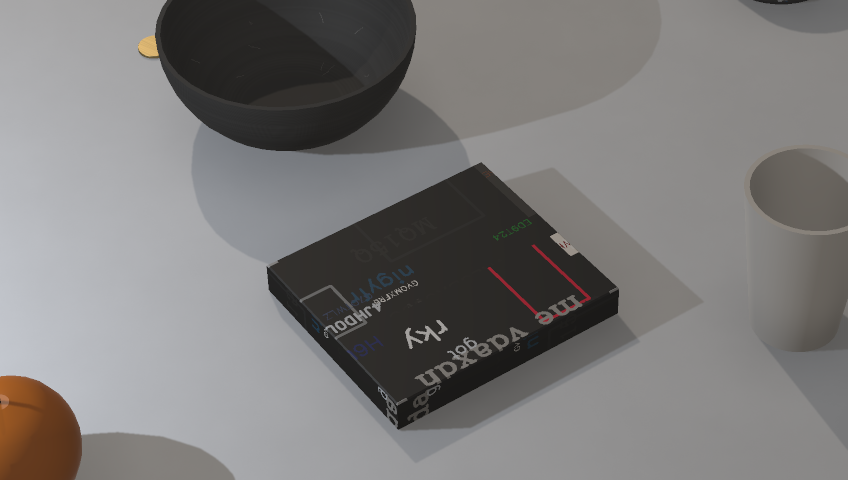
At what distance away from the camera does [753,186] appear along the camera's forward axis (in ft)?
3.932

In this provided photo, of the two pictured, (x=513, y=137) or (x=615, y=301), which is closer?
(x=615, y=301)

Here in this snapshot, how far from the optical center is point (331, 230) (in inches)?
51.48

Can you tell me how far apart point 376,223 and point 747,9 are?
317mm

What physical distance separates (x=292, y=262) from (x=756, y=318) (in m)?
0.255

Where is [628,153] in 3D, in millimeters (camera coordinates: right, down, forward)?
(121, -51, 1351)

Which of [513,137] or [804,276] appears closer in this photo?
[804,276]

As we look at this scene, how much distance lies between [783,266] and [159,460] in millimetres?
339

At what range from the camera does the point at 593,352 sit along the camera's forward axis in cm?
123.4

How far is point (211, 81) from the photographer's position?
4.546ft

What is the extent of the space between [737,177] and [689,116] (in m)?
0.060

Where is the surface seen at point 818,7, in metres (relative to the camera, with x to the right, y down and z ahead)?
(0.251, -0.148, 1.449)

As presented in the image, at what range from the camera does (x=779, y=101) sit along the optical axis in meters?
1.383

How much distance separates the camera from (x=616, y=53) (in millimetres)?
1419

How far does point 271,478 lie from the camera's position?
3.852 feet

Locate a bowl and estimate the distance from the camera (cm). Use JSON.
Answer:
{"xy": [285, 65], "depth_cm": 140.8}

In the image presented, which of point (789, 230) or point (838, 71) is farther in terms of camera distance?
point (838, 71)

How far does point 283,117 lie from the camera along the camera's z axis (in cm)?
129.0
